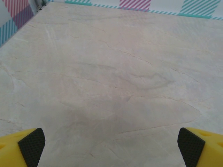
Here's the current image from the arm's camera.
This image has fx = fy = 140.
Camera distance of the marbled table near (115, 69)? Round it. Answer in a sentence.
The scene depth at the marbled table near (115, 69) is 23 cm.

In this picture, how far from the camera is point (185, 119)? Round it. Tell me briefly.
Point (185, 119) appears at a camera distance of 18 cm.

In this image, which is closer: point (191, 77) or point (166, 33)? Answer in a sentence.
Of point (191, 77) and point (166, 33), the lower depth value goes to point (191, 77).

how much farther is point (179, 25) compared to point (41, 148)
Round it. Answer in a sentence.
The distance from the camera to point (179, 25) exceeds that to point (41, 148) by 24 cm.

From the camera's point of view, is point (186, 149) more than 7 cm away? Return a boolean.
true

